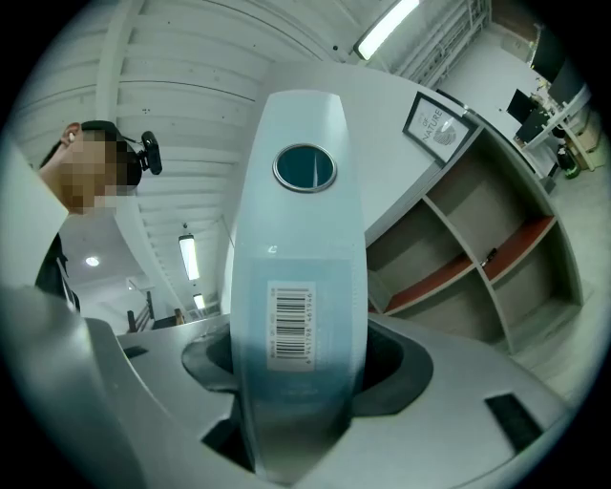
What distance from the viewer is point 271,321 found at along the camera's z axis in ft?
0.232

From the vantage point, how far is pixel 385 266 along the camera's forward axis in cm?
51.0

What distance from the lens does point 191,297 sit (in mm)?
3262

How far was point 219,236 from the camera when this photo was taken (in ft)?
7.258

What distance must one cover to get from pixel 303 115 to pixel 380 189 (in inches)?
18.89

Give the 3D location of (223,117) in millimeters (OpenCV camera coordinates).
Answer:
(-784, -1191, 1005)

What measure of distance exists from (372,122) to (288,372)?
2.349 ft

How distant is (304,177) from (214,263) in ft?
10.938

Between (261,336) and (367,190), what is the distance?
22.87 inches

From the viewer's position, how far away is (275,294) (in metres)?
0.074

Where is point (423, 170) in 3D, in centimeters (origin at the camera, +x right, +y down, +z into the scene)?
(38.3, -23.7, 36.5)

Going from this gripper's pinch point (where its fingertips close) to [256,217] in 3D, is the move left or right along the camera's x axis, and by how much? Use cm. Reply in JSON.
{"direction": "left", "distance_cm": 2.3}

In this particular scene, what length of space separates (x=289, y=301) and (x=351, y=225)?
0.057m

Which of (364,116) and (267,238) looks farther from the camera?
(364,116)

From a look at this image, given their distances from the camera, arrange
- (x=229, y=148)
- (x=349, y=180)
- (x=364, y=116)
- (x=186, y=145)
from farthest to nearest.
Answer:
1. (x=229, y=148)
2. (x=186, y=145)
3. (x=364, y=116)
4. (x=349, y=180)

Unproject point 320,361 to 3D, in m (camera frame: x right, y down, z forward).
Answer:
(0.008, 0.067, 0.067)

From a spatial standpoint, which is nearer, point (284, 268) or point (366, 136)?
point (284, 268)

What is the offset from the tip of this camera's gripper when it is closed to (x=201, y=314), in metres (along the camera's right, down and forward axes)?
(-3.433, 2.323, 3.758)

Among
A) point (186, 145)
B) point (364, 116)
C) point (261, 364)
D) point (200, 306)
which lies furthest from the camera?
point (200, 306)

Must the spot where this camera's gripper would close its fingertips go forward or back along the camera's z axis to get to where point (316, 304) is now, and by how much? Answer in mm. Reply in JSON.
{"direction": "back", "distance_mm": 33}

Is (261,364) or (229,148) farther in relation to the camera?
(229,148)

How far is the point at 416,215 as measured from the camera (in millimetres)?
406

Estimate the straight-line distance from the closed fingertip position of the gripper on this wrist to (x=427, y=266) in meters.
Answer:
0.512

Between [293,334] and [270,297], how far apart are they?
2.4 centimetres

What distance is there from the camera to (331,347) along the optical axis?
0.070 m

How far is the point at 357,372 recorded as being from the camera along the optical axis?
2.63 inches

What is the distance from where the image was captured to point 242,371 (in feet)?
0.208
